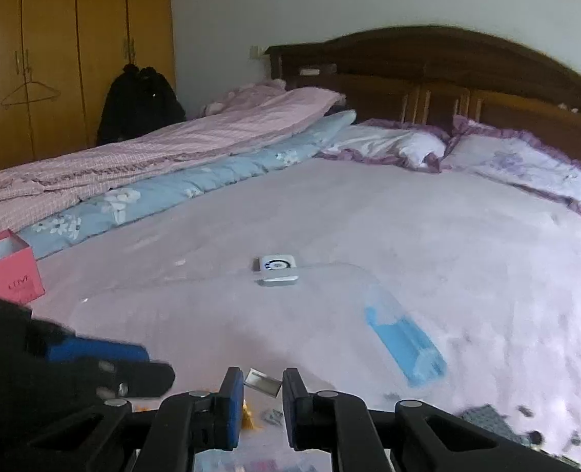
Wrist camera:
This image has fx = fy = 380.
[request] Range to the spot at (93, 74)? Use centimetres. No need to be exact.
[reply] approx. 215 cm
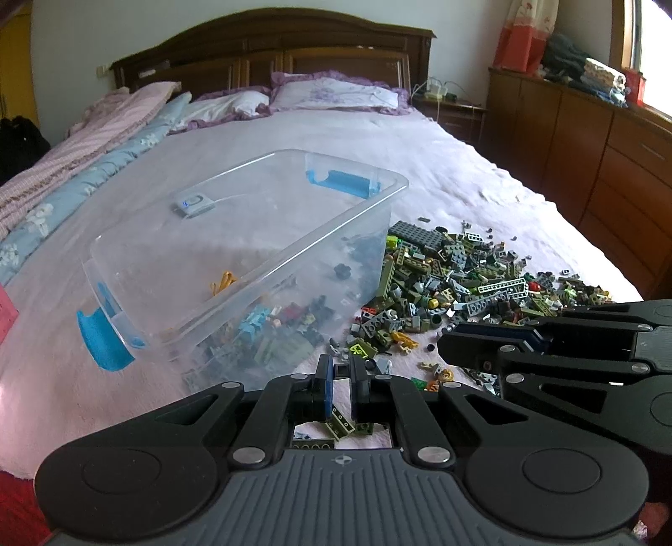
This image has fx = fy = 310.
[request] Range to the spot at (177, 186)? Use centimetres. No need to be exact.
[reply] approx. 67 cm
